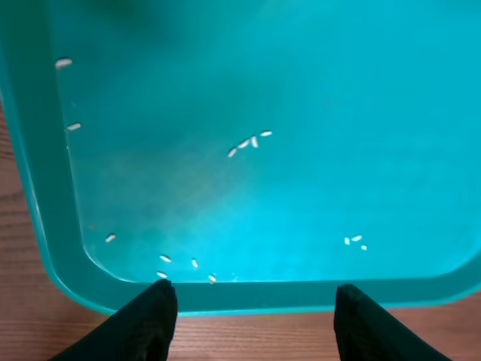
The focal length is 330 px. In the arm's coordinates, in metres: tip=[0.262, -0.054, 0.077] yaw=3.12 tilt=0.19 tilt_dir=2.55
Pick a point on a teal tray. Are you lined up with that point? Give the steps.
Teal tray: pixel (408, 93)
Where the gripper would land: (229, 160)
Offset right in the picture ~ 0.090 m
Offset up in the picture ~ 0.032 m
Picture right, in the arm's axes = (cos(yaw), sin(yaw)) = (cos(3.12), sin(3.12)) = (-1.000, 0.022)
Picture up, in the arm's axes = (-sin(yaw), cos(yaw)) = (-0.022, -1.000)
Move = offset right * picture right + offset up * picture up = 0.090 * (-1.000, 0.022) + 0.032 * (-0.022, -1.000) = (-0.091, -0.030) m
New position = tip + move = (0.262, -0.054) + (-0.091, -0.030) = (0.171, -0.084) m
Length of the move = sqrt((-0.091)**2 + (-0.030)**2) = 0.096 m
Lined up (within 0.02 m)? 0.096 >= 0.02, so no
